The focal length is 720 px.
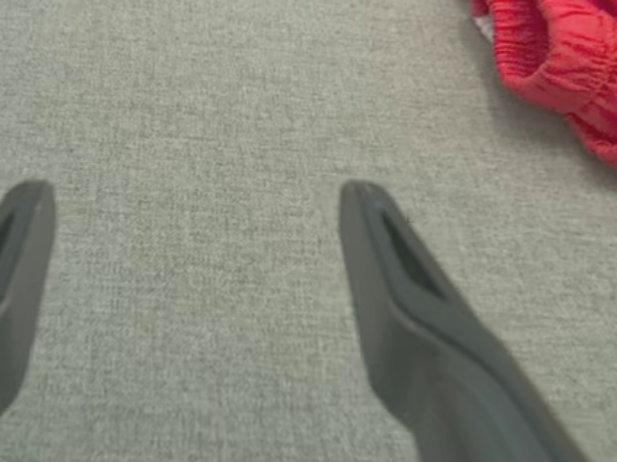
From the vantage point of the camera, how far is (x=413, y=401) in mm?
84

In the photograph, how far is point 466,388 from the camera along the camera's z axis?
0.077m

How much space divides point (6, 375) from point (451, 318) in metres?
0.051

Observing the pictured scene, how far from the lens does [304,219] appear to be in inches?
7.55

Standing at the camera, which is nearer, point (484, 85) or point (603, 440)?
point (603, 440)

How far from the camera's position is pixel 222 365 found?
16.2 centimetres

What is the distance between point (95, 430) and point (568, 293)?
122 mm

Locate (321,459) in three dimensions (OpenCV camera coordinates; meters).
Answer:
(0.002, 0.048, 0.157)

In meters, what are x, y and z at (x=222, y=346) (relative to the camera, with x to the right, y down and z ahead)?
(-0.020, 0.026, 0.165)

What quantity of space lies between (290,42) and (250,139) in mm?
50

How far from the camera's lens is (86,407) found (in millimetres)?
149

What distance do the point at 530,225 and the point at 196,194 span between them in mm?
91

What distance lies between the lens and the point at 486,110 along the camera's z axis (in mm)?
235

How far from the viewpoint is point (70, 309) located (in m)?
0.160

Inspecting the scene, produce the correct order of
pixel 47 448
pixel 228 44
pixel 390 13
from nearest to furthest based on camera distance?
pixel 47 448
pixel 228 44
pixel 390 13

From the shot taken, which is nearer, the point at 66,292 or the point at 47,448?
the point at 47,448

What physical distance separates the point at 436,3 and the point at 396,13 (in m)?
0.019

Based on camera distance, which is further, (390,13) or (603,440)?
(390,13)

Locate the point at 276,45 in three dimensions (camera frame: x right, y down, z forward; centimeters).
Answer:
(-1.0, -6.2, 23.5)

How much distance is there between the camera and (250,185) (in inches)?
7.66

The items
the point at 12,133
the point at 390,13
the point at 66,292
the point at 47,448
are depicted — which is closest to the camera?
the point at 47,448

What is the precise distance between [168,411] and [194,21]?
0.454 feet

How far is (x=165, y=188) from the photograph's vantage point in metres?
0.187
